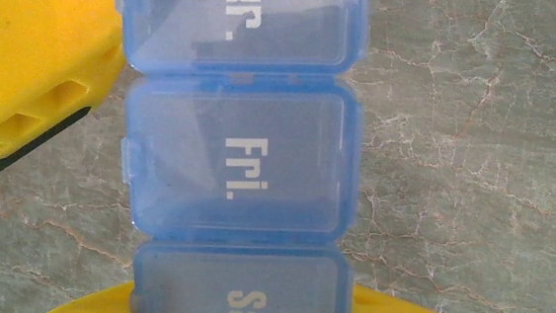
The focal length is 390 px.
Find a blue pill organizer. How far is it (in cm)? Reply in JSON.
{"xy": [247, 12], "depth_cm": 6.3}
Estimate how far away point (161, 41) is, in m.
0.065
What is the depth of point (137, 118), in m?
0.067
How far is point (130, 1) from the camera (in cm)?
6.5
